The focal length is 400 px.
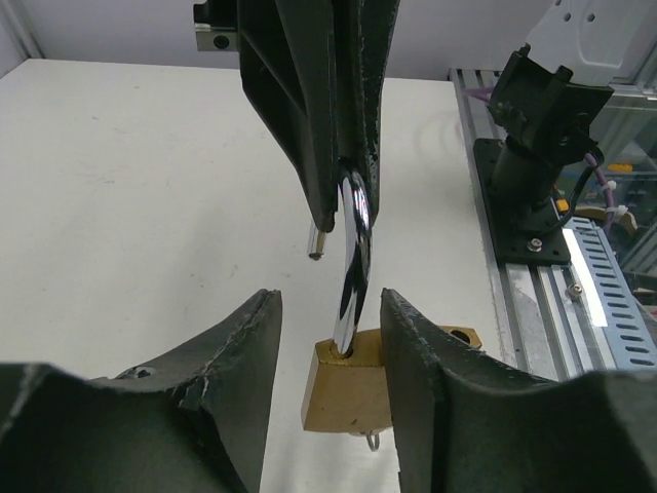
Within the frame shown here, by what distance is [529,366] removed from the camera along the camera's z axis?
12.48 inches

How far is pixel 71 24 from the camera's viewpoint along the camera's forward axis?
0.659 metres

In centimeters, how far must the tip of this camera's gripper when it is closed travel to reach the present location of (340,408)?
4.3

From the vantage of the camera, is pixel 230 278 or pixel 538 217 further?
pixel 538 217

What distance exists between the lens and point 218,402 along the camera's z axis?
0.244 feet

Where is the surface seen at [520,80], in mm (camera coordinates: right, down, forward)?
(167, -148, 347)

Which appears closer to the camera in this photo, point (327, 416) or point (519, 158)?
point (327, 416)

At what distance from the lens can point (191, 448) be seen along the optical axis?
6.2 centimetres

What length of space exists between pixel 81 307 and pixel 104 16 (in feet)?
1.771

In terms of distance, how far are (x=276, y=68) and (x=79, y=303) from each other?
0.313 meters

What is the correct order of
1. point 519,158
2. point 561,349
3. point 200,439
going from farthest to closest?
1. point 519,158
2. point 561,349
3. point 200,439

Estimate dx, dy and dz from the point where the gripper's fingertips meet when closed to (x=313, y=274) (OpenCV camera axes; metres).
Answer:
(-0.014, 0.004, 0.223)

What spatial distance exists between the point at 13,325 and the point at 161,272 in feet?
0.407

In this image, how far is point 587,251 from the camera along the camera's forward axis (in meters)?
0.397

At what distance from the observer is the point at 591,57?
1.006 feet

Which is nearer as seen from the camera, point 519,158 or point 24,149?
point 519,158

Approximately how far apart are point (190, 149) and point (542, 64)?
39.0 cm

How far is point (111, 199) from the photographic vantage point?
0.439 m

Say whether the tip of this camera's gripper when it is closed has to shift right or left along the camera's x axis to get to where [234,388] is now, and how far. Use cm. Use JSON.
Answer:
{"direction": "left", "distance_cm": 2.0}

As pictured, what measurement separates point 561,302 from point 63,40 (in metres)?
0.841

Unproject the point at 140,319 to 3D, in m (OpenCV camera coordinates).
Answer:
(-0.161, 0.059, 0.340)

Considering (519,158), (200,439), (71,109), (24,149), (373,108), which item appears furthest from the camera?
(71,109)

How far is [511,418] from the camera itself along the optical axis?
0.153 feet

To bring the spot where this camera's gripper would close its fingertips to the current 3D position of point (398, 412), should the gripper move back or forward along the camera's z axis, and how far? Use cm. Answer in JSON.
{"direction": "back", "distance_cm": 3.9}

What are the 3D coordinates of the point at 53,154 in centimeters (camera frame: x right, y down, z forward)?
(-34.0, -11.9, 49.2)

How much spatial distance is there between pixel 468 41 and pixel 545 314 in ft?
1.547

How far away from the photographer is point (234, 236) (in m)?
0.403
